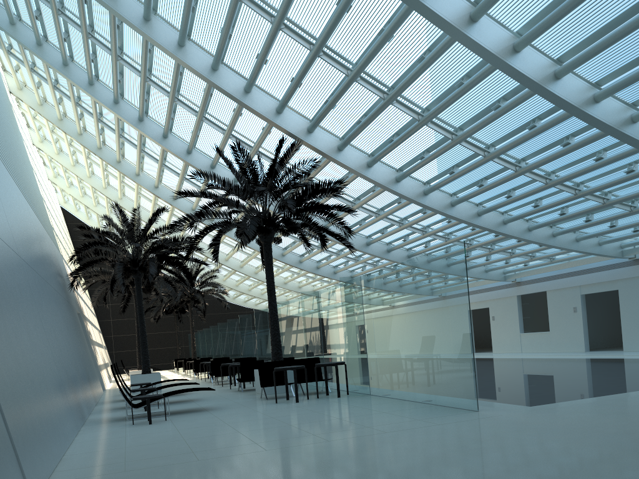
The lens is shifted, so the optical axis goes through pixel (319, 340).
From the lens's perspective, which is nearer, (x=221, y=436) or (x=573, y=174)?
(x=221, y=436)

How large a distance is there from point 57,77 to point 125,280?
27.1ft

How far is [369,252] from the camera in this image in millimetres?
21994

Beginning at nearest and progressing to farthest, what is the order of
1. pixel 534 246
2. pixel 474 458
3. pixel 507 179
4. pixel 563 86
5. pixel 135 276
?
pixel 474 458 < pixel 563 86 < pixel 507 179 < pixel 135 276 < pixel 534 246

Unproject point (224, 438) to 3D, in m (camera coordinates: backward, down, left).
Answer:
(-7.86, 1.41, 1.37)

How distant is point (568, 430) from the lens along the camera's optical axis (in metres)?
6.37

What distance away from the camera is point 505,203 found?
50.3ft

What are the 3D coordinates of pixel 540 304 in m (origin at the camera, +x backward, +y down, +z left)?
(-27.11, -1.80, -10.99)

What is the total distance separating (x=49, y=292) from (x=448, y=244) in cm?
1447

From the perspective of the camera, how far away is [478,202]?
16.6 meters

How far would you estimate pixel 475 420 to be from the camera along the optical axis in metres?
7.64

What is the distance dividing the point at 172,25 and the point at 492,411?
12.3m

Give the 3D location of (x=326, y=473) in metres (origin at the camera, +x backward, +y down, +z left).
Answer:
(-5.27, 1.29, -0.07)

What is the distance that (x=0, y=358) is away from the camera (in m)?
5.65

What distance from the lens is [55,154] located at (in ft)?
96.3

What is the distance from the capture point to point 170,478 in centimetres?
562

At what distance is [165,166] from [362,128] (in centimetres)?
1172

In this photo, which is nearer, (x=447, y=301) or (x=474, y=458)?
(x=474, y=458)

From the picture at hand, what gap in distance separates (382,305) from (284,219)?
19.3ft

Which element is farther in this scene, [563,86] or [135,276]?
[135,276]

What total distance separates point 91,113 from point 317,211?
1231cm

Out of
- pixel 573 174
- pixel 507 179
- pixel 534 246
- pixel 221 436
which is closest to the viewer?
pixel 221 436

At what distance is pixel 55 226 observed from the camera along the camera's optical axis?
81.2 feet
